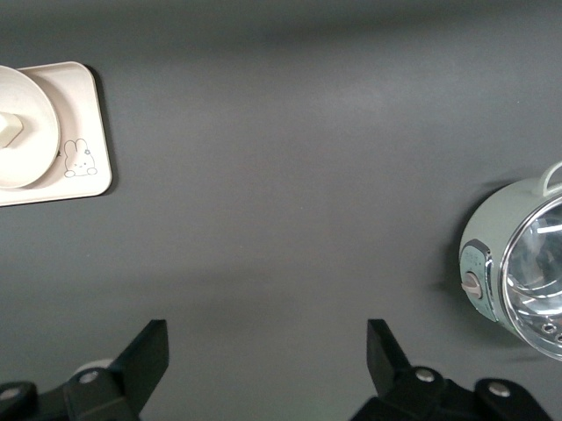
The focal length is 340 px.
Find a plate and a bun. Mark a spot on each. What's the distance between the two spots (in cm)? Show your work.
Plate: at (31, 157), depth ~ 59.3 cm
Bun: at (9, 131), depth ~ 56.2 cm
Offset across the image ~ 4.1 cm
Depth offset = 59.3 - 56.2 = 3.1 cm
Distance = sqrt(offset across the image**2 + depth offset**2) = sqrt(4.1**2 + 3.1**2) = 5.1 cm
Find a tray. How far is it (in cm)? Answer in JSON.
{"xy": [86, 122], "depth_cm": 57.7}
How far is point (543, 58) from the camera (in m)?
0.525
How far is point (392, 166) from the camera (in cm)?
56.3
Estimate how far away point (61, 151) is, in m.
0.589
